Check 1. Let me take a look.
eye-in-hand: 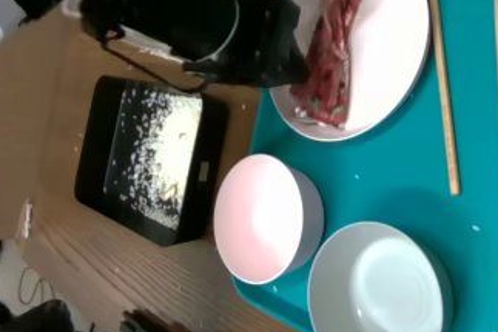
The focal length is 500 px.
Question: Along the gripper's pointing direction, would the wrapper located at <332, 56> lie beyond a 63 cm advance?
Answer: no

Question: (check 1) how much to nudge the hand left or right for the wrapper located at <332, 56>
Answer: right: 1.6 cm

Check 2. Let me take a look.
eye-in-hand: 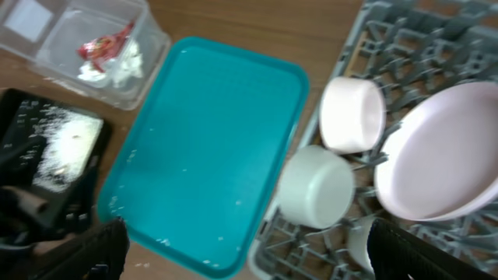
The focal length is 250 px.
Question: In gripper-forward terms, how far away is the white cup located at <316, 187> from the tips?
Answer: about 18.5 cm

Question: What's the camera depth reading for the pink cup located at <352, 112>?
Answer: about 32.7 cm

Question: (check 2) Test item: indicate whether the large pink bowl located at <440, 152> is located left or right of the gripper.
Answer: right

